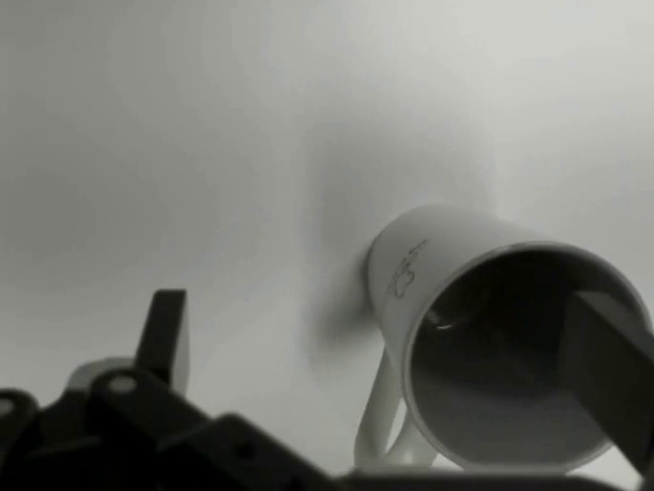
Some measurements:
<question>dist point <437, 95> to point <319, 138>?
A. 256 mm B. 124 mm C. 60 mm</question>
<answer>C</answer>
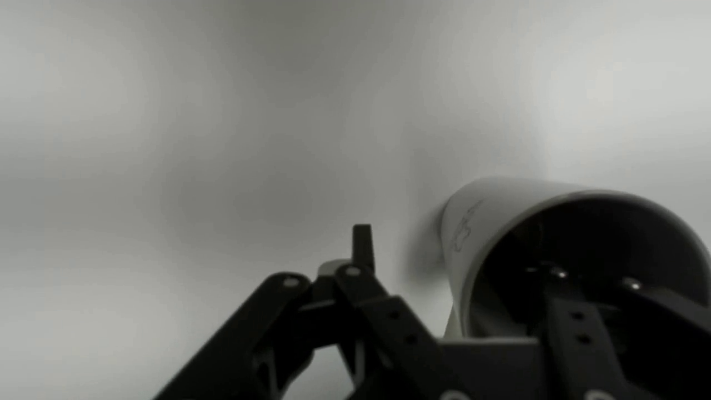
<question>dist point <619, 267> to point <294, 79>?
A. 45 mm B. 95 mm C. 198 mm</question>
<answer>C</answer>
